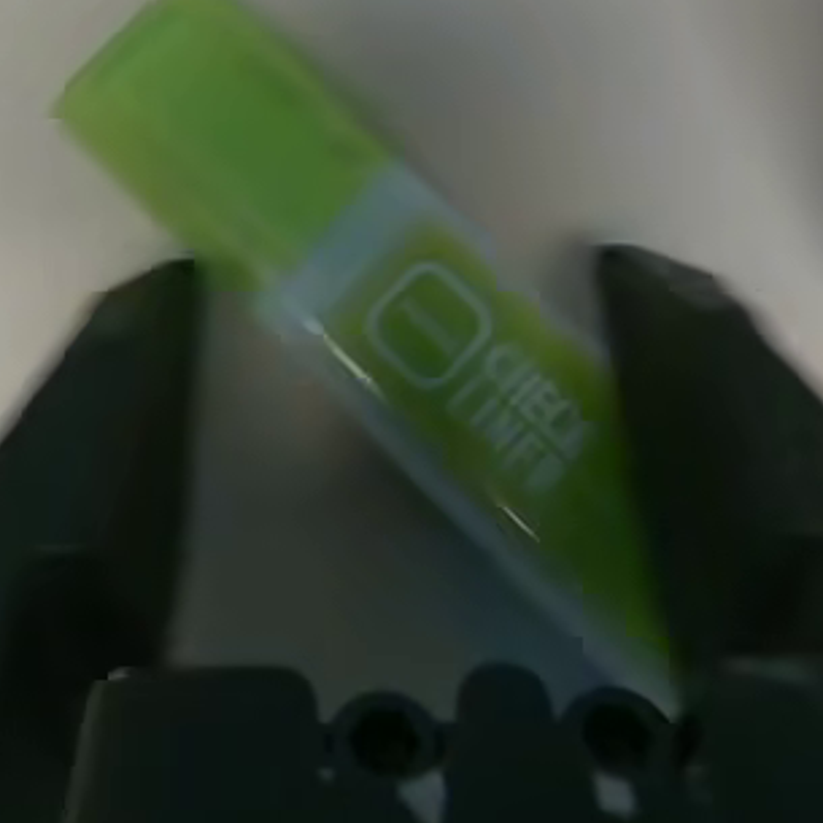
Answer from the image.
Query: How much jaw opening does the translucent bar at (365, 338) require? Measure in inches. Format: JSON
Result: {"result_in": 0.8}
Query: What would the translucent bar at (365, 338) measure tip to tip? Measure in inches. Format: JSON
Result: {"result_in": 3.3}
